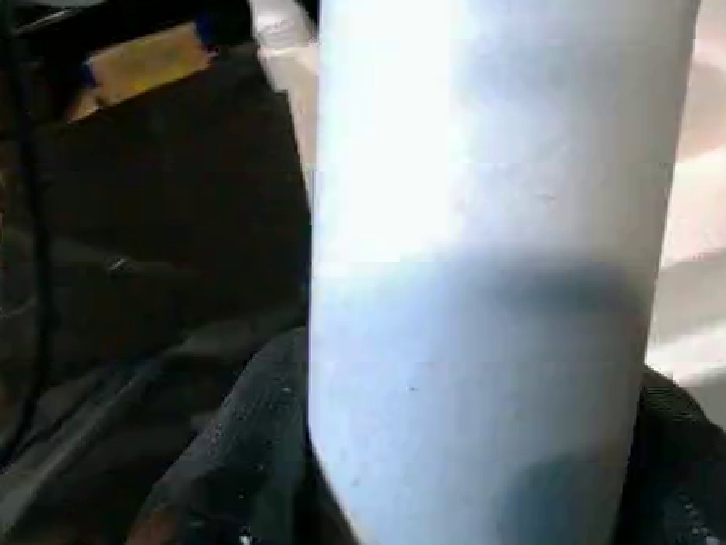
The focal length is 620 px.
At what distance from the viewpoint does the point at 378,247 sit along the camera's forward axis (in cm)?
6.6

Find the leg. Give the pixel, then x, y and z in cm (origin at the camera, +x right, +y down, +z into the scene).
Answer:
(493, 297), at (1.3, 0.3, 6.2)

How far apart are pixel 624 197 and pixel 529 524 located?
0.121 feet

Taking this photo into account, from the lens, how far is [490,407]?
64 millimetres

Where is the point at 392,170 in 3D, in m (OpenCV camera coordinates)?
(0.003, -0.010, 0.064)

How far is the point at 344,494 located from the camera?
71mm

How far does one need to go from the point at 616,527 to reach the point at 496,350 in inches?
1.22

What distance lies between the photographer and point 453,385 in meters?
0.064

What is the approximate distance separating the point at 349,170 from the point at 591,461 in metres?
0.043

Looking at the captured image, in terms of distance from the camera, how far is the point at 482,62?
0.193 ft

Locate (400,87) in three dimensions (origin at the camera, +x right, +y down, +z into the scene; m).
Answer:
(0.004, -0.018, 0.062)

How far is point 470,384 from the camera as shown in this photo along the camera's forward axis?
0.064 metres

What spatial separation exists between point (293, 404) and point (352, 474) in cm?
1.3

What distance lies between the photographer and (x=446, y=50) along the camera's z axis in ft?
0.196

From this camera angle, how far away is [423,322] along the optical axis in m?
0.064
